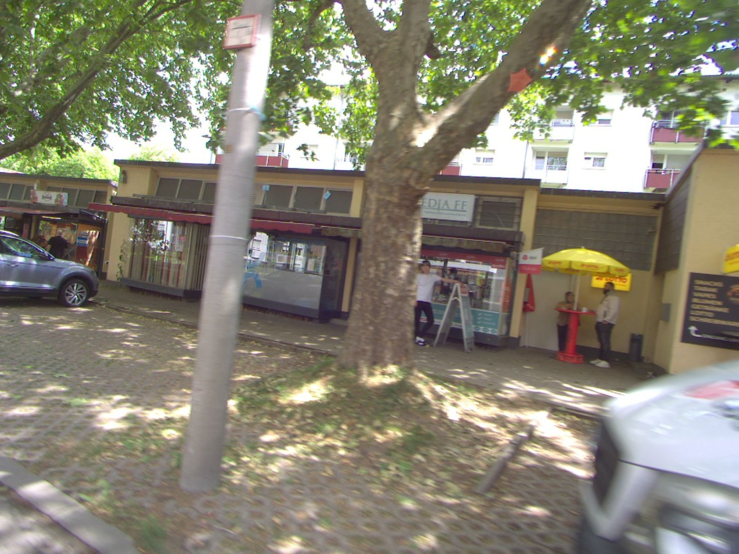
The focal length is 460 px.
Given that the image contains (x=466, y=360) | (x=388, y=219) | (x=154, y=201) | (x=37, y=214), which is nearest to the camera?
(x=388, y=219)

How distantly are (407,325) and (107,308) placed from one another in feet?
29.4

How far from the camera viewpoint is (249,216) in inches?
121

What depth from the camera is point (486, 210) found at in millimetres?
11598

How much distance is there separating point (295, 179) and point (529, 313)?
24.6 feet

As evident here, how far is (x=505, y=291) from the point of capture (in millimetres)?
10316

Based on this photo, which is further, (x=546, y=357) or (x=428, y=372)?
(x=546, y=357)

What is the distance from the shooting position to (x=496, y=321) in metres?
10.2

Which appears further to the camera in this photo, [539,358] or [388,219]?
[539,358]

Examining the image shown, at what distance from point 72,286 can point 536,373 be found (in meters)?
10.4

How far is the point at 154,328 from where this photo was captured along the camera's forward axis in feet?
31.0

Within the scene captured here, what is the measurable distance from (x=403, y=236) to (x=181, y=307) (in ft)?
30.5

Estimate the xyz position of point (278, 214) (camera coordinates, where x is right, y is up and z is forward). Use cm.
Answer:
(-240, 158, 1214)

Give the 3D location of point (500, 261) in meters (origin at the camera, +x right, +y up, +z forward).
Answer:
(2.95, 0.33, 10.25)

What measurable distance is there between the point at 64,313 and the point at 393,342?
8463 mm

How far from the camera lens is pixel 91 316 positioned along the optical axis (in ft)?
33.0

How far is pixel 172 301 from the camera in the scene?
45.8 ft

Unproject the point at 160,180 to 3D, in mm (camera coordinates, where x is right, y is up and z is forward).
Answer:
(-7117, 3147, 15588)

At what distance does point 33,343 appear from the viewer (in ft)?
22.3

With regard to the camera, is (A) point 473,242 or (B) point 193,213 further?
(B) point 193,213

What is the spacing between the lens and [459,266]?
15.6 meters

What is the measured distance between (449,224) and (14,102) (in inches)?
354

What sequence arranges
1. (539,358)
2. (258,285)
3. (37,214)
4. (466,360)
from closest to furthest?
(466,360), (539,358), (258,285), (37,214)
